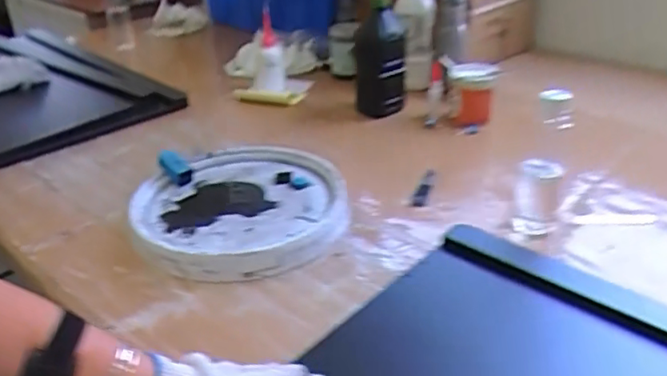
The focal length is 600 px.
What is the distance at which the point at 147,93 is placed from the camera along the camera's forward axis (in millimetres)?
1317

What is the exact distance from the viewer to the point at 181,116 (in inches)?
49.49

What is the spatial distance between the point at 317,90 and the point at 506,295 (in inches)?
31.96

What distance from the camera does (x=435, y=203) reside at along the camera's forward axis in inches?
35.76

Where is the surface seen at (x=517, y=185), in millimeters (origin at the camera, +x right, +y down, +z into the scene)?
(258, -4, 847)

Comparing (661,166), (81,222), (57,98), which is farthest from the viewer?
(57,98)

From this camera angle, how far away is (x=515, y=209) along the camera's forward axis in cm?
88.6

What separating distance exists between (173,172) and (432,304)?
0.445m

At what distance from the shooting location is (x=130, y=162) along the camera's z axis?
1.085 meters

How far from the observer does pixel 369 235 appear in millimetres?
806

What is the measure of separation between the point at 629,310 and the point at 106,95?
110.9 cm

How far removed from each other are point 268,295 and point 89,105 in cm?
80.9

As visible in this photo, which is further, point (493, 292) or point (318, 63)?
point (318, 63)

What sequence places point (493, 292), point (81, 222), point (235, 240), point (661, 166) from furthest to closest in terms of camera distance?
point (661, 166), point (81, 222), point (235, 240), point (493, 292)

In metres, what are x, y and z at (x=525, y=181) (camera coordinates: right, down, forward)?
(0.266, -0.009, 0.839)

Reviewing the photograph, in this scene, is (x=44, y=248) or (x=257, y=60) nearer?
(x=44, y=248)

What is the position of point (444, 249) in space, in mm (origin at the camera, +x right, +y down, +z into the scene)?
(139, 77, 760)

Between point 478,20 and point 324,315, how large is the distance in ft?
2.707

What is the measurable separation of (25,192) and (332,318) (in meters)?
0.594

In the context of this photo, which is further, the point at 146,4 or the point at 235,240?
the point at 146,4

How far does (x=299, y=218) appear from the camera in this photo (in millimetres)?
830

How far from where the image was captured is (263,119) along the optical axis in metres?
1.260

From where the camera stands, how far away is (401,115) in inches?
46.16
